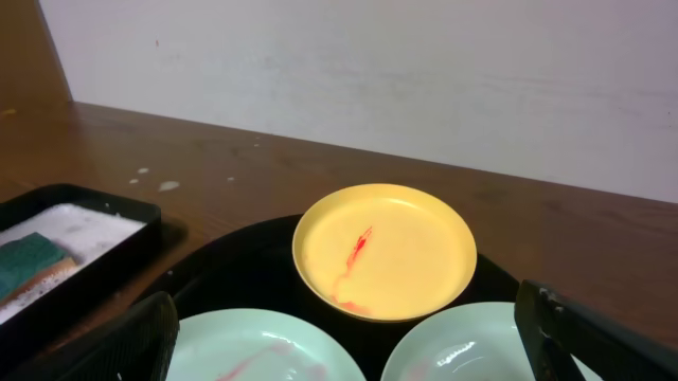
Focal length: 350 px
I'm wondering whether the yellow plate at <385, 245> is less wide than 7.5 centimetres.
no
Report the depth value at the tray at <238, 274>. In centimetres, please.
34.3 centimetres
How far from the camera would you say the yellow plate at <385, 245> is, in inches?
14.2 inches
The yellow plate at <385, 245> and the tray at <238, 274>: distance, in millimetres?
152 millimetres
